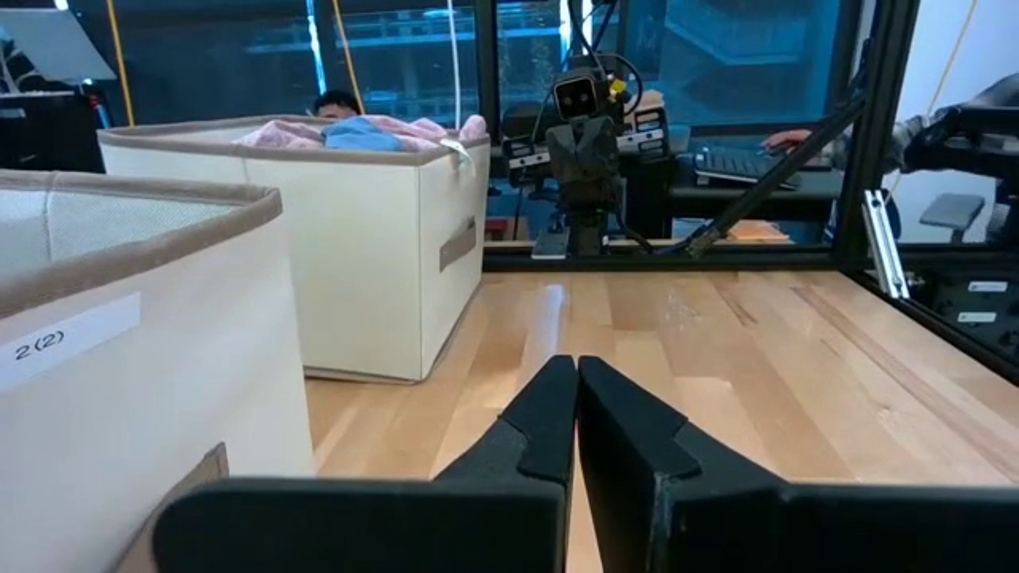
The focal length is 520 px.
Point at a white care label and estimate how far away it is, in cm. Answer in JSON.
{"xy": [48, 347], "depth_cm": 13.5}
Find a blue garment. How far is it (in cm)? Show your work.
Location: (352, 134)
Edge pixels: (324, 133), (390, 133)
Apparent size = 390 - 324 = 66 px
True size ≈ 6.5 cm
Depth = focal length × true size / apparent size = 520 × 6.5 / 66 = 51.2 cm
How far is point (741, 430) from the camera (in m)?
0.400
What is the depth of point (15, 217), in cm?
27.4
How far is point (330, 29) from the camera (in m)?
3.227
